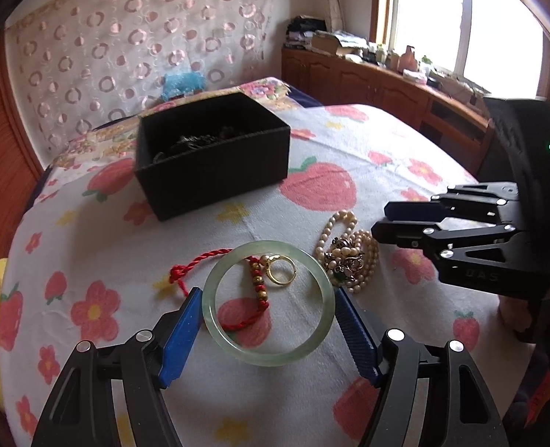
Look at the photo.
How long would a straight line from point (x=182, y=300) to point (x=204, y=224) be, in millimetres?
65 millimetres

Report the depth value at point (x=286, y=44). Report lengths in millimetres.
1658 millimetres

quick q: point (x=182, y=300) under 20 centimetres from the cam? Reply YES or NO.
YES

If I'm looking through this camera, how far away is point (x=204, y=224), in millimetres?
176 millimetres

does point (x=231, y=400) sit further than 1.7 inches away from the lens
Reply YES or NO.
YES

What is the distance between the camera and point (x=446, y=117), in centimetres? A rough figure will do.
85 centimetres

